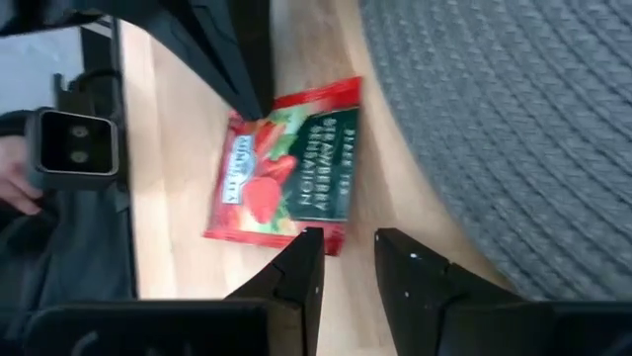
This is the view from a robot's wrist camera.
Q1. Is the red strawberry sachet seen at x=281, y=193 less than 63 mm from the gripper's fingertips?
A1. yes

